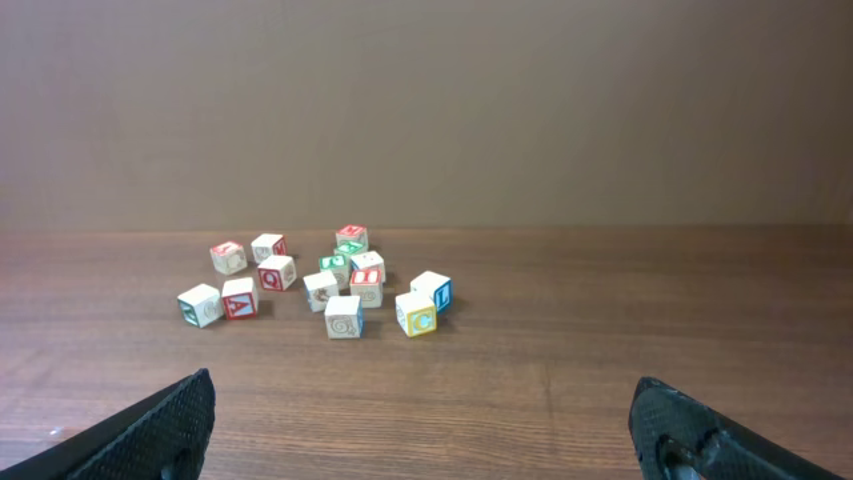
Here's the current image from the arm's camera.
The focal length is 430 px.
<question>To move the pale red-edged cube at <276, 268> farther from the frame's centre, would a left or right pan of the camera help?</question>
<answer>right</answer>
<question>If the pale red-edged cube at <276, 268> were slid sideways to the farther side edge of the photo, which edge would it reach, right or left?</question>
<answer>right</answer>
